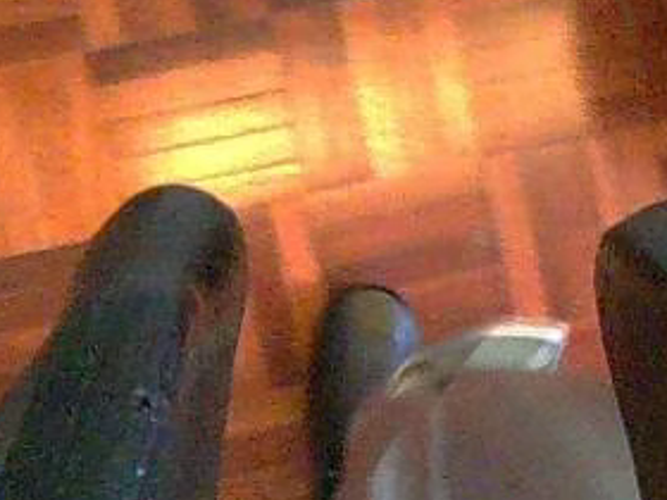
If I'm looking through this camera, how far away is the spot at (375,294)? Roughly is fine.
64cm
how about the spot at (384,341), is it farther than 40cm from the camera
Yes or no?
yes
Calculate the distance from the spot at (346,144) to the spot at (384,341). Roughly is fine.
13cm
